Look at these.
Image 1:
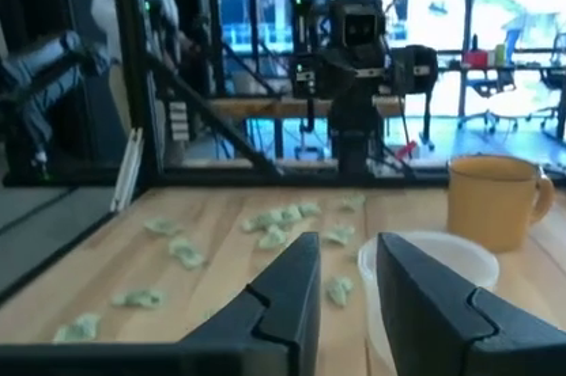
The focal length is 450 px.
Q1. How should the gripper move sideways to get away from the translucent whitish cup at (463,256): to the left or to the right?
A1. Left

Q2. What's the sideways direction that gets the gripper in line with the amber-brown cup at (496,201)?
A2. Right

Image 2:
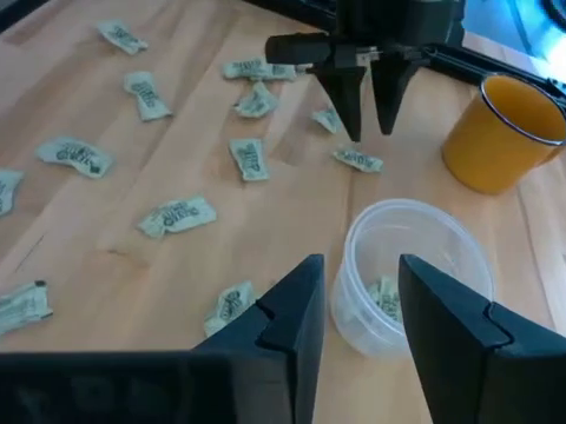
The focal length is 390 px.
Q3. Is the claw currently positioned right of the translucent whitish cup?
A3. No

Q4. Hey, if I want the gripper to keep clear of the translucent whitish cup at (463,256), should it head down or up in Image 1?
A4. Up

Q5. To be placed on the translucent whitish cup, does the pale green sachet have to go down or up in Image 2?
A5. Down

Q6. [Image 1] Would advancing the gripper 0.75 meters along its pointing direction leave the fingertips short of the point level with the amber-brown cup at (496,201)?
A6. No

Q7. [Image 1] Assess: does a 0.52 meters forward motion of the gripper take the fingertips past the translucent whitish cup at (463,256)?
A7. Yes

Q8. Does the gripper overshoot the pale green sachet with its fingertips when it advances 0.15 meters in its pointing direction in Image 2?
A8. No

